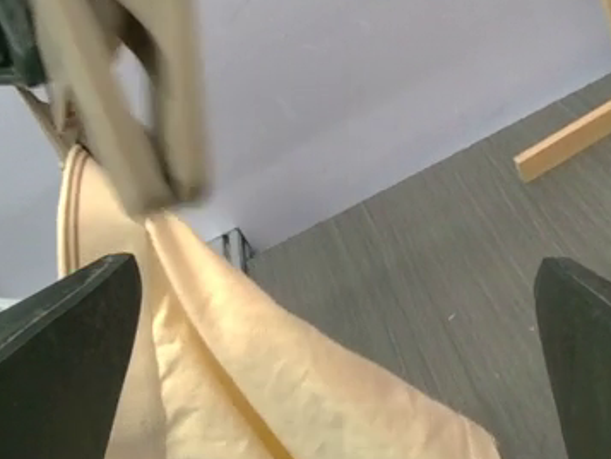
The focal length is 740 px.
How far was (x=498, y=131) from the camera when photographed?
0.76 m

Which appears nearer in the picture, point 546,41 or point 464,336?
point 464,336

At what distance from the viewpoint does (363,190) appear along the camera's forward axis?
33.44 inches

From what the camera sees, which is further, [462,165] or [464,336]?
[462,165]

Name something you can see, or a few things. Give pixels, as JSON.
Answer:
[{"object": "pale peach underwear", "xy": [315, 447]}]

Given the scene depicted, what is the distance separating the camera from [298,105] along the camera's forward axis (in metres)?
0.79

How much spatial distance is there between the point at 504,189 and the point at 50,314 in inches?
23.95

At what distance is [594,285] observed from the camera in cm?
12.0

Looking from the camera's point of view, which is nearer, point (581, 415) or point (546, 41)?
point (581, 415)

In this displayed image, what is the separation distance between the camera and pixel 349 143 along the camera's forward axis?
816 mm

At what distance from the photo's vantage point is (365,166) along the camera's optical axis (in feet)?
2.73

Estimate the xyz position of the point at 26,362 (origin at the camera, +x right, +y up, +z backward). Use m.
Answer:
(-0.036, -0.017, -0.101)

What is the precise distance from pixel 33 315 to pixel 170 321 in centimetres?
19.3

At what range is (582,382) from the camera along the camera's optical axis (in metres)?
0.12

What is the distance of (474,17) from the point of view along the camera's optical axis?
29.88 inches

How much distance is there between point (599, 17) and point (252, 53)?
1.238 ft

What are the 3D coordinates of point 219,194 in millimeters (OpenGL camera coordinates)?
(-93, 40, -828)

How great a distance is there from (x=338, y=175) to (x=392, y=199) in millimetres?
103
